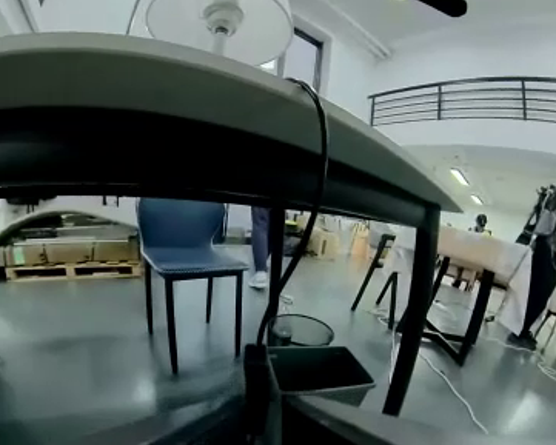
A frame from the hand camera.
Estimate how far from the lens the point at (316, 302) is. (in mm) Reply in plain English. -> Looks like 1837mm.
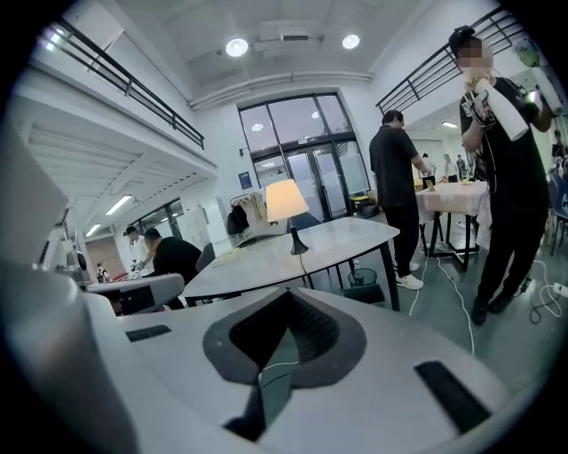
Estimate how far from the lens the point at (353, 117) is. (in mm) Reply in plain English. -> Looks like 3325mm.
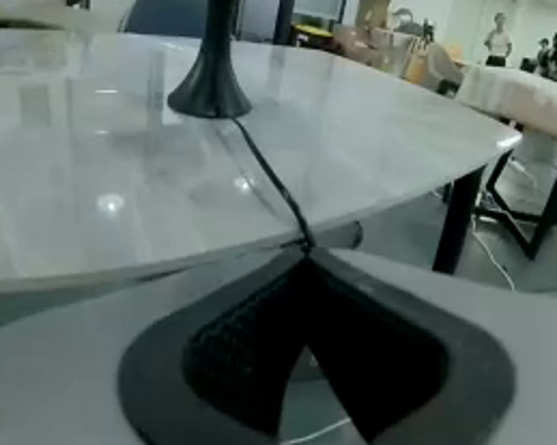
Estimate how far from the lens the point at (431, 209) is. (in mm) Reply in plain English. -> Looks like 1654mm.
